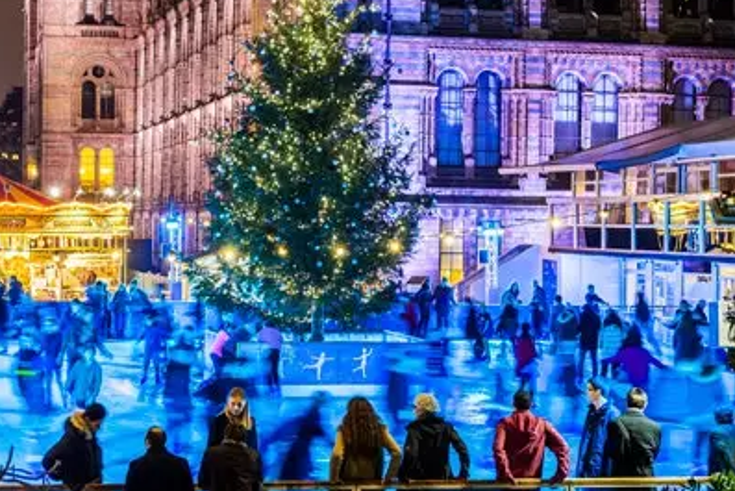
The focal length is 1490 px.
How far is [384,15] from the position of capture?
40.9 meters

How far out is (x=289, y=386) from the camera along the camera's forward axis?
2194 centimetres

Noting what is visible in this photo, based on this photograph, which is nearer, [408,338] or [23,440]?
[23,440]

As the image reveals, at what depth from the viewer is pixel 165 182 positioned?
69379mm

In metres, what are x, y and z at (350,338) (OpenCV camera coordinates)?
(-0.34, 1.86, 29.86)

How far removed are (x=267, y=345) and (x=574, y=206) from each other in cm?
1736

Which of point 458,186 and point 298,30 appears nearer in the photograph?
point 298,30

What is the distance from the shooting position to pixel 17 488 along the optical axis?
8465 mm

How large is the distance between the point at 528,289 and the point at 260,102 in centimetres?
1406

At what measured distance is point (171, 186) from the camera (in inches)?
2673

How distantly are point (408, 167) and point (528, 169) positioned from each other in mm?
3366

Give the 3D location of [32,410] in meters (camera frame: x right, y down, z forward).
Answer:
(-4.41, 2.17, 19.43)

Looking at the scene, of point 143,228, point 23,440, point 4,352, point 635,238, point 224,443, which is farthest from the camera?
point 143,228

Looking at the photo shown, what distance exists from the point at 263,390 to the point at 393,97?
21.0 m

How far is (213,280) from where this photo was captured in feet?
94.0

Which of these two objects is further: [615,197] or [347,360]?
[615,197]

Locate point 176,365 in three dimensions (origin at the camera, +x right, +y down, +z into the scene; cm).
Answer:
(-249, 157, 1936)

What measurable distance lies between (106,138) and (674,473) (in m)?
66.2

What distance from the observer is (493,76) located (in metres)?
42.3

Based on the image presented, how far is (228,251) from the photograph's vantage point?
93.5 ft

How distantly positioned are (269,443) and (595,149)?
2370 cm

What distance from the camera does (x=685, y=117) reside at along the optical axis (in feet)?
144

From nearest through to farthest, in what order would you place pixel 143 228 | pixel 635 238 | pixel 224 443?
pixel 224 443
pixel 635 238
pixel 143 228
